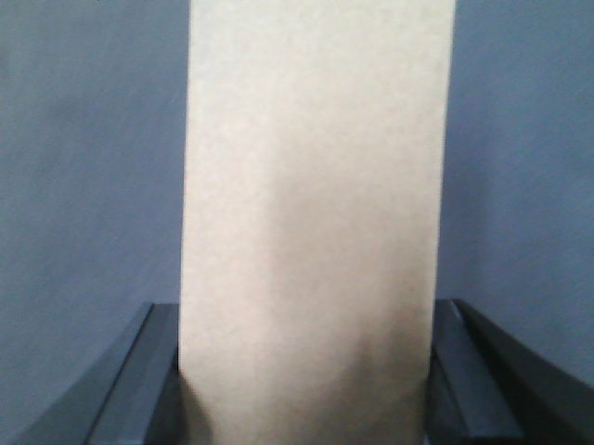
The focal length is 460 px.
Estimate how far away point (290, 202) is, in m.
0.088
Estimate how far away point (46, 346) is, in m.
0.376
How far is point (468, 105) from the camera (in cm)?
44.6
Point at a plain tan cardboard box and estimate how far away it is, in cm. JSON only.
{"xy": [316, 96], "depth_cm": 8.6}
